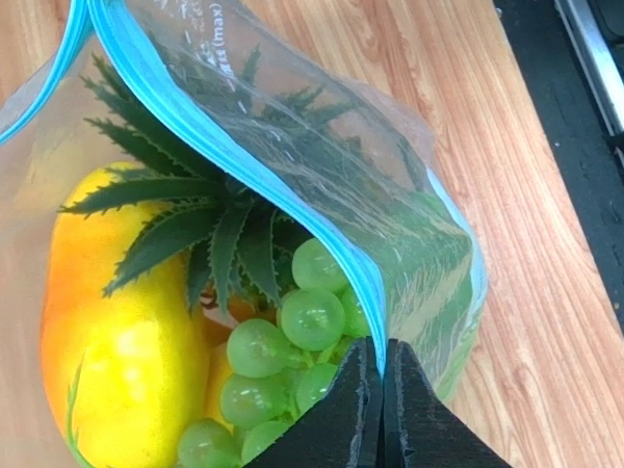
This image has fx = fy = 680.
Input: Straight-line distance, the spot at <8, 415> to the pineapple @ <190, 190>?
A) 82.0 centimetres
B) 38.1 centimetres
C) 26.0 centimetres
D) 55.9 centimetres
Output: C
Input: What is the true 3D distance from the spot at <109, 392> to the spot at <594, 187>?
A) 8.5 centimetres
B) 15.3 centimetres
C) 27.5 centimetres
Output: C
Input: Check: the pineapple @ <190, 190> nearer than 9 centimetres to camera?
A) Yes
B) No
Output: B
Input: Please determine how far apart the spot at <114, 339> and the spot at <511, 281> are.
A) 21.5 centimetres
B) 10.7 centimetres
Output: A
